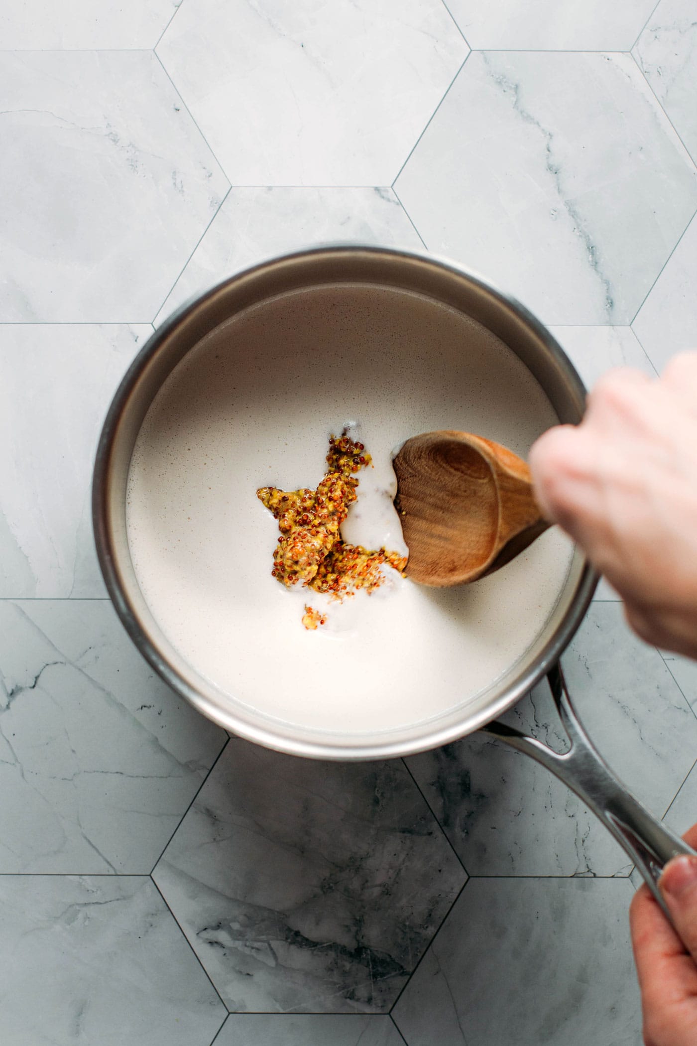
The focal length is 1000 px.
- How much does the whole grain mustard measure along its longest side?
- about 8.2 centimetres
- Can you estimate how wide the wooden spoon actually is?
- about 6.1 centimetres
- What's the depth of the whole grain mustard in this frame?
- about 44.1 centimetres
- Before I do anything, I need to know how wide the whole grain mustard is.
- about 5.7 centimetres
